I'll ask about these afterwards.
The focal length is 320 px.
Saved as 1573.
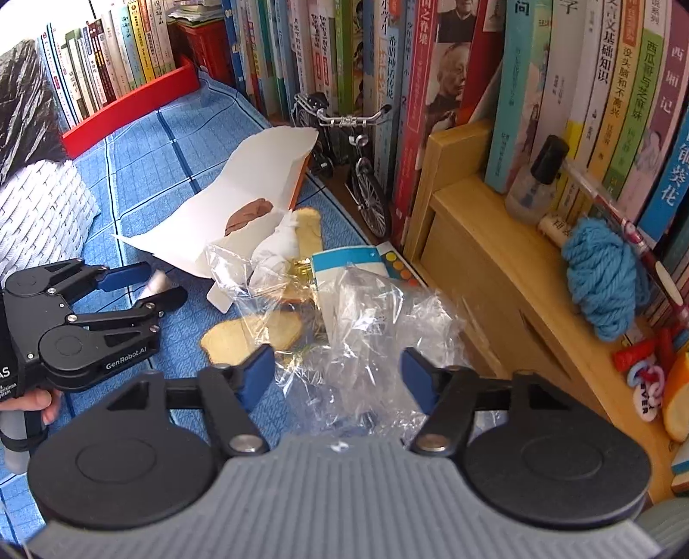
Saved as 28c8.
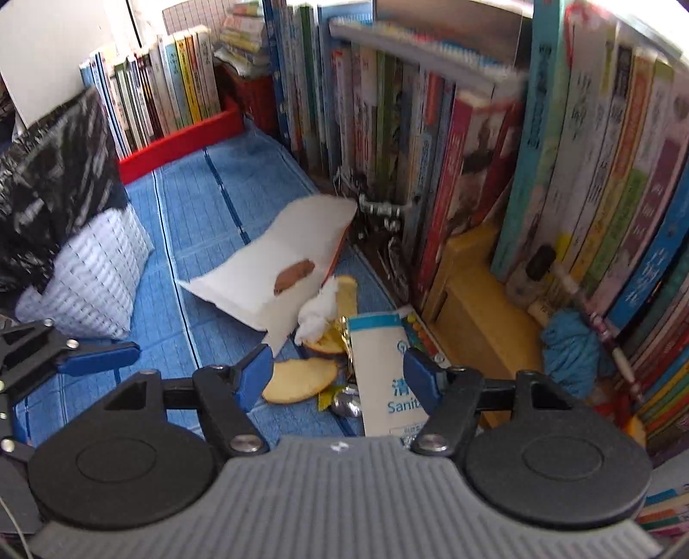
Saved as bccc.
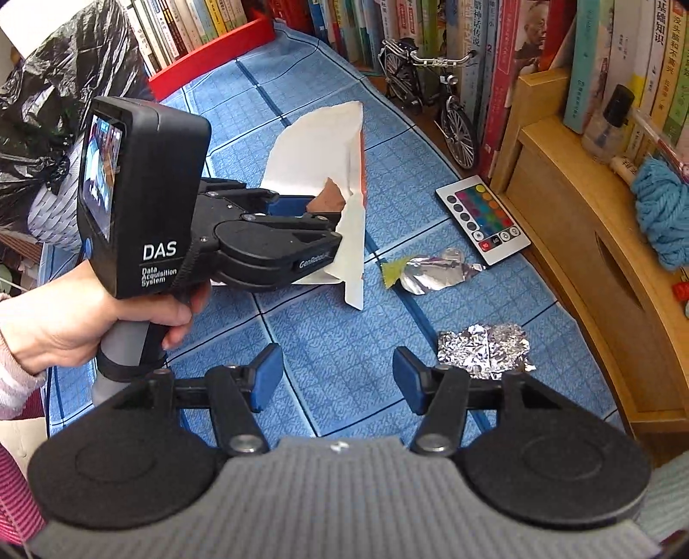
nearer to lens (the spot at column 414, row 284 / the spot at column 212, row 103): The spot at column 414, row 284.
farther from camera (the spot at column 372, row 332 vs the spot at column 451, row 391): The spot at column 372, row 332.
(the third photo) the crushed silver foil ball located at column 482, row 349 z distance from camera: 20.7 cm.
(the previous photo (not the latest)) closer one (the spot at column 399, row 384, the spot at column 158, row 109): The spot at column 399, row 384.
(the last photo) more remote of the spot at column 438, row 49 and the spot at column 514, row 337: The spot at column 438, row 49.
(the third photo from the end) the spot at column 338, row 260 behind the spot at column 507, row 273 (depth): 6.8 cm.
